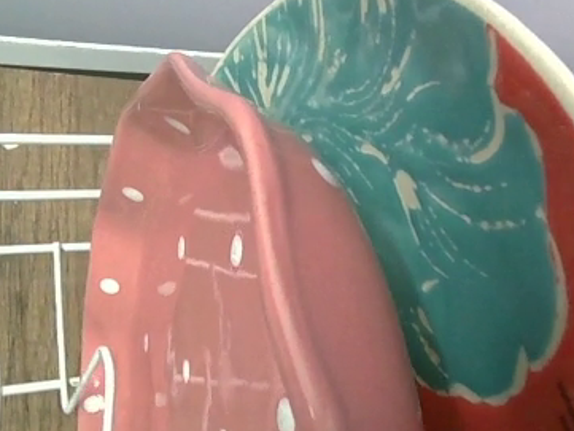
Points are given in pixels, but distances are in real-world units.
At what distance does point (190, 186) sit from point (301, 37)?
0.171ft

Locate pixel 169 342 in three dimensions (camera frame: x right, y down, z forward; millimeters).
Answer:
(-34, 37, 186)

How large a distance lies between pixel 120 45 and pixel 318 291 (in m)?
0.375

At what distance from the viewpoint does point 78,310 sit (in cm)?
28.2

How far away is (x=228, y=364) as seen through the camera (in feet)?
0.503

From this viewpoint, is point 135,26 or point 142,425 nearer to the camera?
point 142,425

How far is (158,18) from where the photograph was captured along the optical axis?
41.6 centimetres

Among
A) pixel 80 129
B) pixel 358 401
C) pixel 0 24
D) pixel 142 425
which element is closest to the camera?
pixel 358 401

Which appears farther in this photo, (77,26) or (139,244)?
(77,26)

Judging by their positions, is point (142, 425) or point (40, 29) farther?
point (40, 29)

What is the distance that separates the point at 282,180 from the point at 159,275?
0.346 ft

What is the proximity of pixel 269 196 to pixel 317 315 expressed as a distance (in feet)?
0.067

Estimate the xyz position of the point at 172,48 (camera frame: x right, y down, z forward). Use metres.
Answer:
(-0.075, -0.111, 0.434)

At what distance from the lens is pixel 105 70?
401 mm

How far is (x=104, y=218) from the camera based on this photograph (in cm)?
20.5

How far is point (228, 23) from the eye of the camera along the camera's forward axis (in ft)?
1.396

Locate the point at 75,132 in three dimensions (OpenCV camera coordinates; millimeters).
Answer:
(-108, -42, 340)

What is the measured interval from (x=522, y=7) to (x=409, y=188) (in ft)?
1.298

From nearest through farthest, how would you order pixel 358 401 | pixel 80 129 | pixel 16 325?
1. pixel 358 401
2. pixel 16 325
3. pixel 80 129

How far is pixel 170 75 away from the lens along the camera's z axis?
0.154 metres

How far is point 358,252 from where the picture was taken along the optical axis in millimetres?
96

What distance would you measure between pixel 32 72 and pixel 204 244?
0.235 metres

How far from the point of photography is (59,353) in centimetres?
26.5
